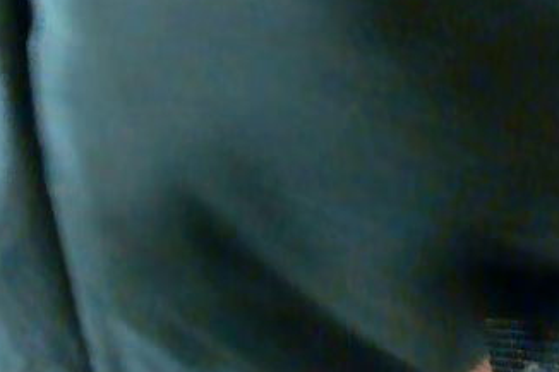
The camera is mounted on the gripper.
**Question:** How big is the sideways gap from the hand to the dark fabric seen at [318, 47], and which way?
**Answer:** 1.7 cm right.

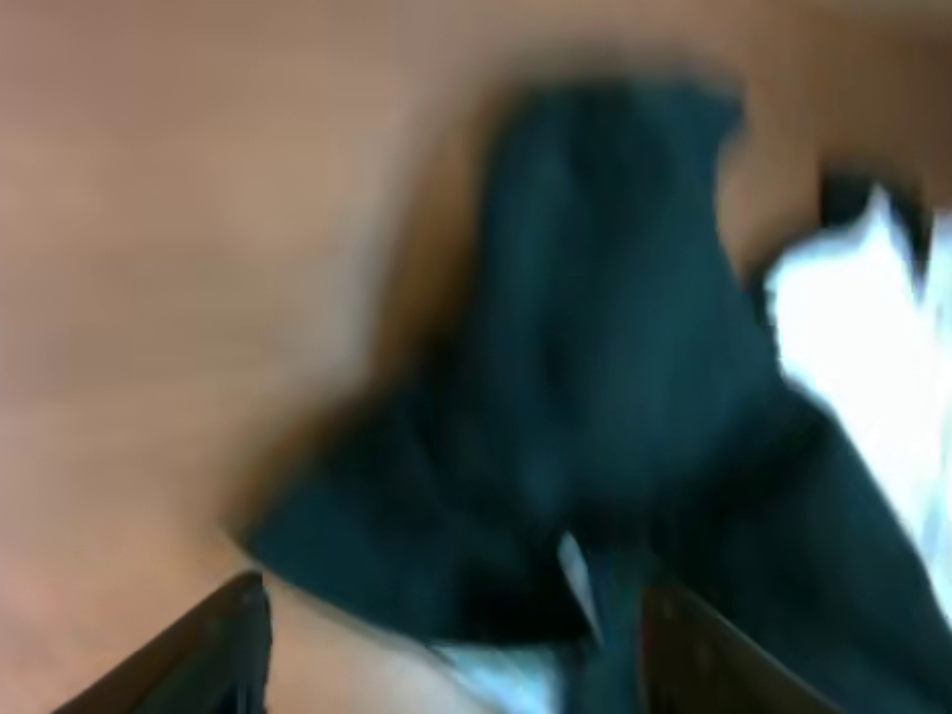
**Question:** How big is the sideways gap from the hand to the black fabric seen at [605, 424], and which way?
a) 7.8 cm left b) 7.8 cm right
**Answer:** b

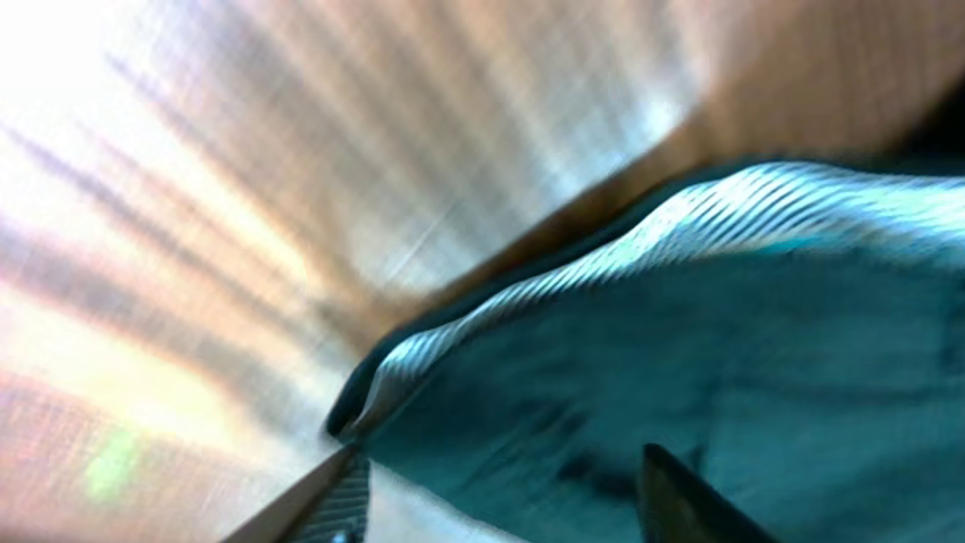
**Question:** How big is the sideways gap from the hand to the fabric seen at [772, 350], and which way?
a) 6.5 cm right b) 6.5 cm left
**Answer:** a

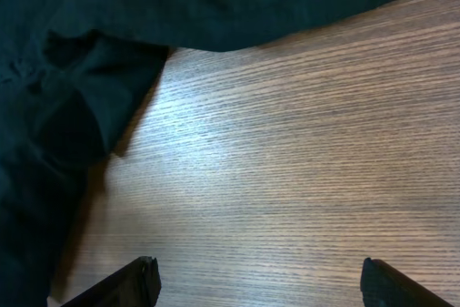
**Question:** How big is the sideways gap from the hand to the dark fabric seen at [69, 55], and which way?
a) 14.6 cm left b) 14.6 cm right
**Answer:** a

